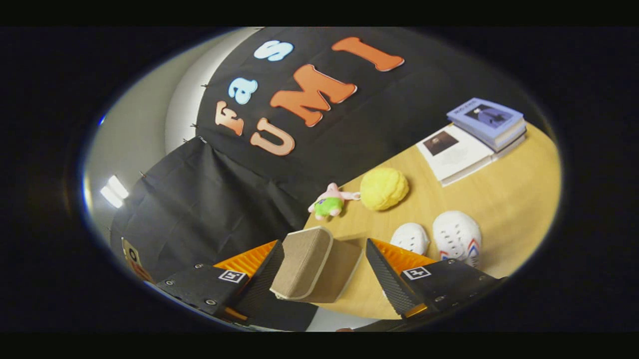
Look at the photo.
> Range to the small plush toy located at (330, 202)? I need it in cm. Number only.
65.9
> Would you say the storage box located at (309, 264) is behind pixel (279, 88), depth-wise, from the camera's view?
No
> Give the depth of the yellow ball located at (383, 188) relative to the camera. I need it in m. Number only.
0.423
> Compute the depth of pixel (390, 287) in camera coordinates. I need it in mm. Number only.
83
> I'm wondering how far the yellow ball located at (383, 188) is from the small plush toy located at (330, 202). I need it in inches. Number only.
11.0
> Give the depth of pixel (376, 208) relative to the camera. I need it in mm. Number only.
452
